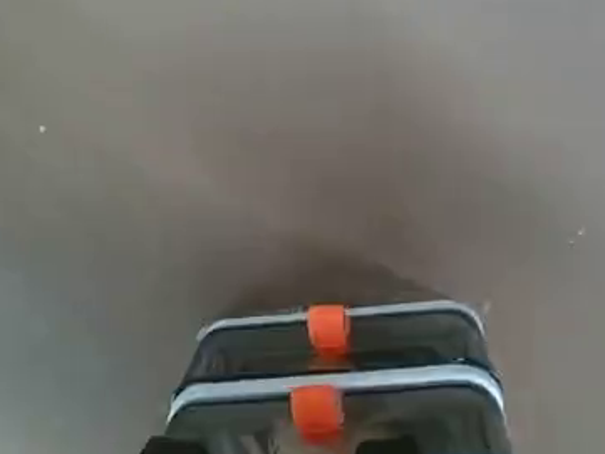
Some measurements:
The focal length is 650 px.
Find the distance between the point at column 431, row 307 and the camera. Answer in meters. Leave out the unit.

0.28

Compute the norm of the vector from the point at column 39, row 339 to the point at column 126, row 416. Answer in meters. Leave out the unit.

0.06

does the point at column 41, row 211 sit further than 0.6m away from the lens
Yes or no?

no

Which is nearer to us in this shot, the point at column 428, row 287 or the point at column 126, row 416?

point at column 428, row 287

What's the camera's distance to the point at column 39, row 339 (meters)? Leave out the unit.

0.32

